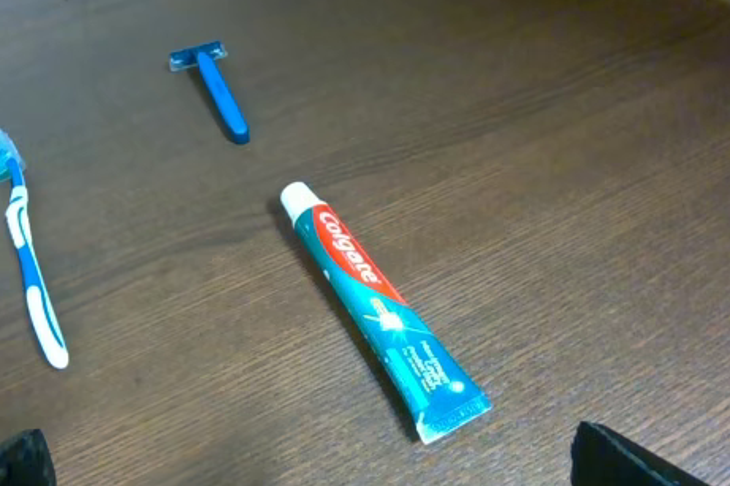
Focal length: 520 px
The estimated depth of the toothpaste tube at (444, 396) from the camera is 209 mm.
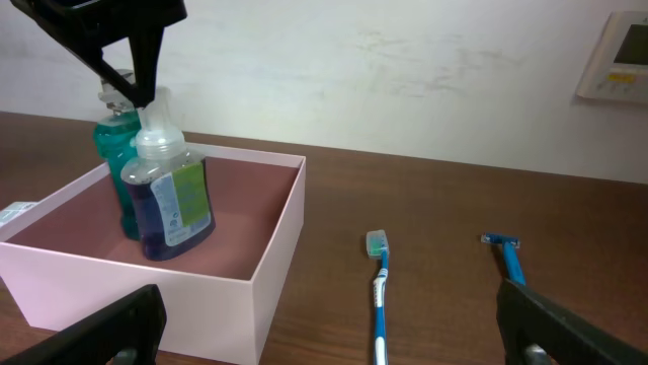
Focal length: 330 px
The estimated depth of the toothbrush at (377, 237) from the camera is 374 mm.
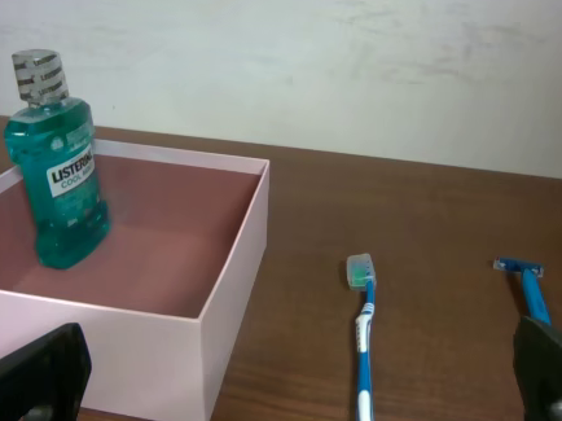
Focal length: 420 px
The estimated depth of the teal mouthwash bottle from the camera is 306 mm.
